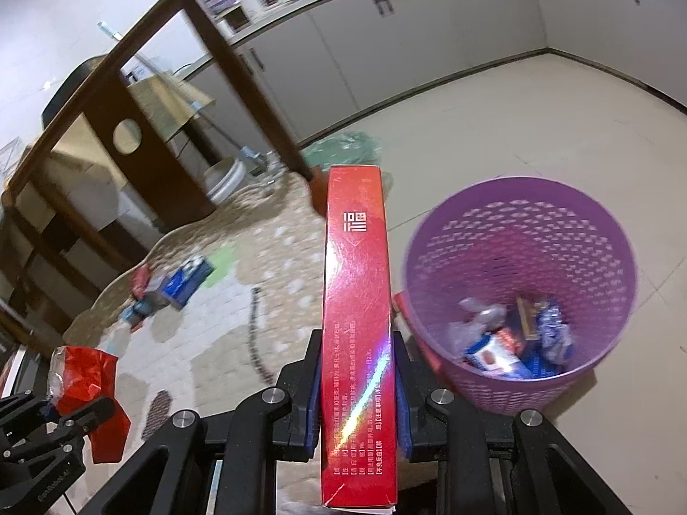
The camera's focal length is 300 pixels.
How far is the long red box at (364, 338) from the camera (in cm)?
9.7
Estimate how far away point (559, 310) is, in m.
0.321
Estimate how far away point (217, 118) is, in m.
1.311
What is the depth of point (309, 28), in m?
1.108
